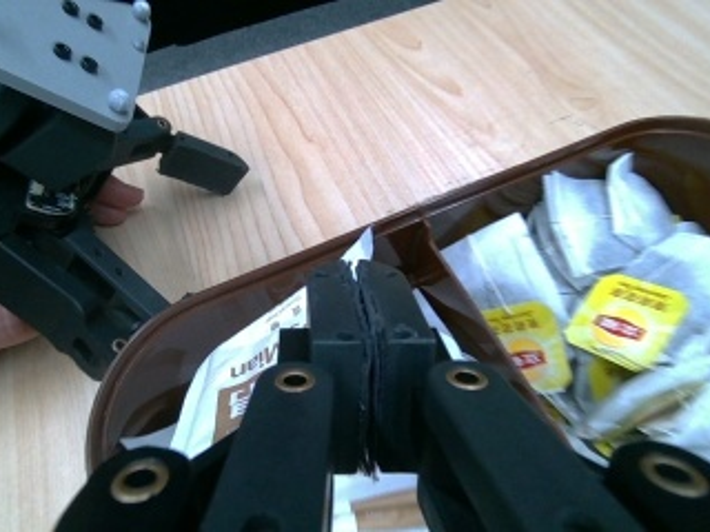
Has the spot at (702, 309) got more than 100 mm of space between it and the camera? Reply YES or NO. YES
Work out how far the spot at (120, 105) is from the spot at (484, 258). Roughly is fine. 133 mm
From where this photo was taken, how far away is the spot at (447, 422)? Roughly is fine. 65 mm
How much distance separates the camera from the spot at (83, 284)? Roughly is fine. 157 mm
